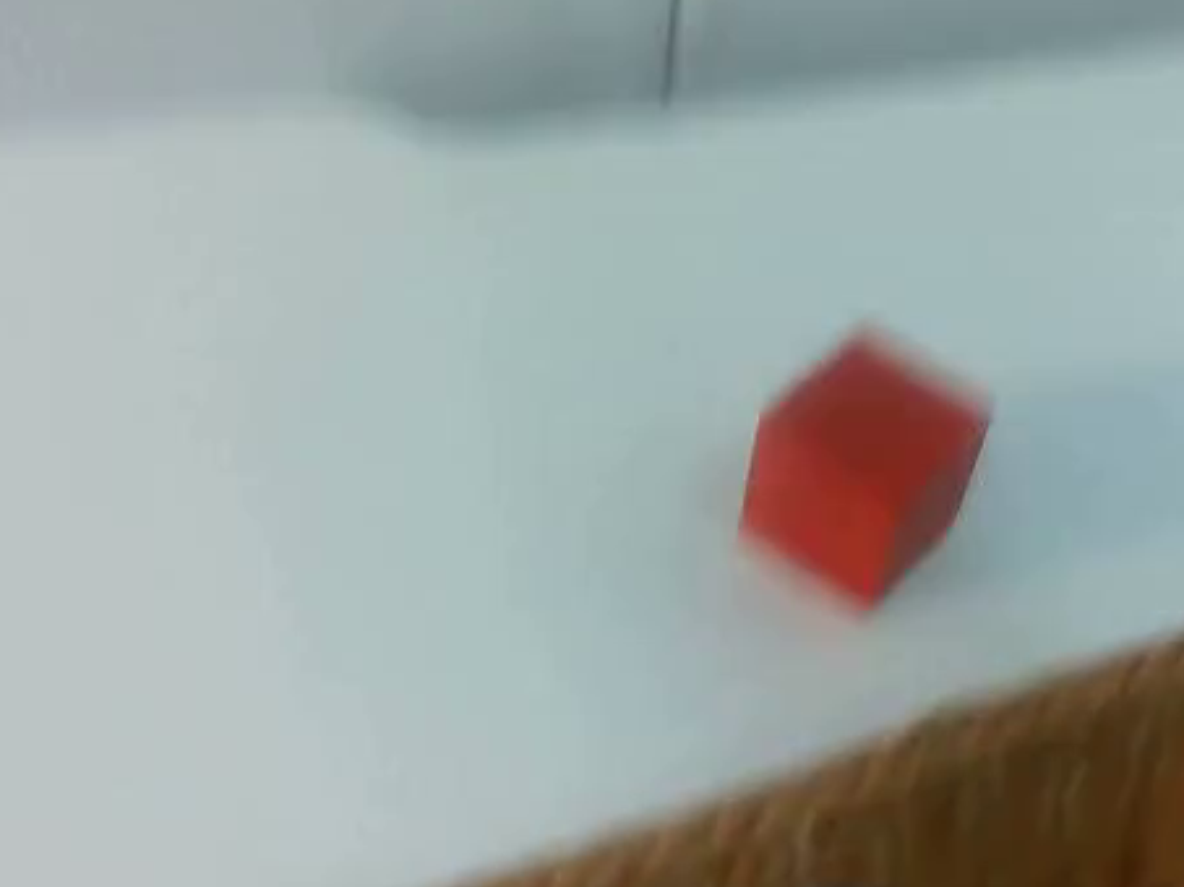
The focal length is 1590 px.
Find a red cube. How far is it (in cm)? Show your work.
Pixel: (869, 450)
Opposite edges: (798, 562), (921, 368)
Span in the image = √((921 − 798)² + (562 − 368)²) = 230 px
Physical span ≈ 6.6 cm
Depth = focal length × physical span ÷ span in the image = 1590 × 6.6 ÷ 230 = 45.6 cm
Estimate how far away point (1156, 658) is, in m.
0.38
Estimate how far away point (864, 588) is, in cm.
45.7
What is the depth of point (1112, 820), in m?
0.40
